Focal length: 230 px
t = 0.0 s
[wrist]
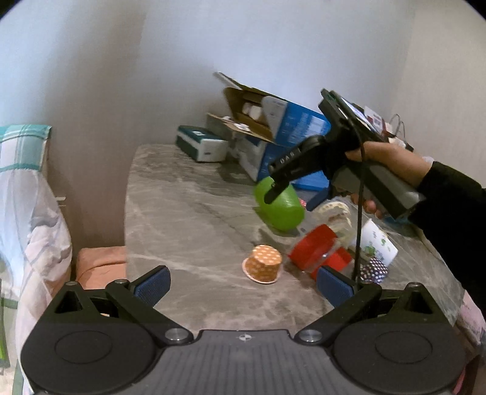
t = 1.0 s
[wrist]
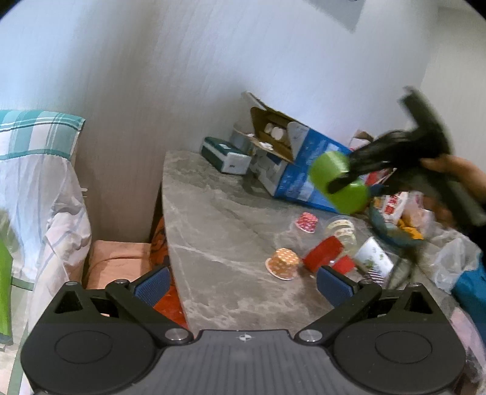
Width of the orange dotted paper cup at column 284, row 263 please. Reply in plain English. It's about 4.8 cm across.
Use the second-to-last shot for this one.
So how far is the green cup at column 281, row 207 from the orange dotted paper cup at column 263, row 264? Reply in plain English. About 12.8 cm, straight-line.
